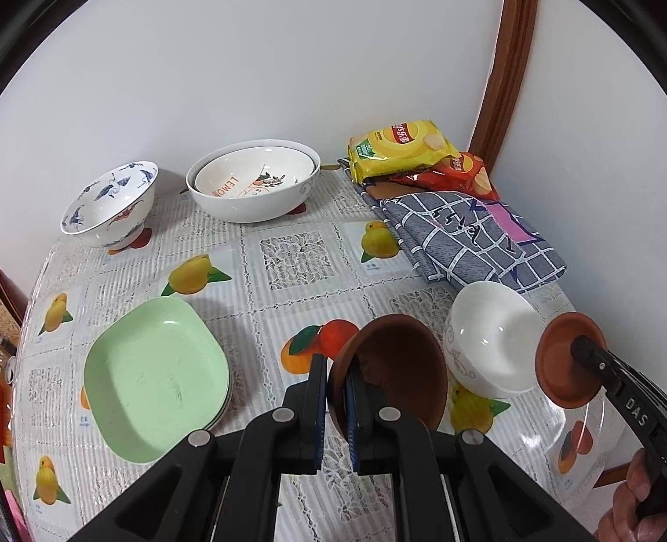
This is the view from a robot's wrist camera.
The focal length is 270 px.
Q1. the camera and the folded grey checked cloth seen at (474,239) more than 0.7 m apart? (Y/N)
A1. N

Q2. What's the depth of the brown bowl seen at (399,366) in this frame? Tell me briefly.
A2. It's roughly 0.128 m from the lens.

Q3. Depth check: which is nearer the camera, the small white bowl seen at (491,340) or the blue-patterned bowl seen at (111,204)? Tell me briefly.
A3. The small white bowl, by the look of it.

Q4. Estimate how far from the lens the fruit-print tablecloth seen at (293,261) is. Tell me briefly.
A4. Maybe 0.325 m.

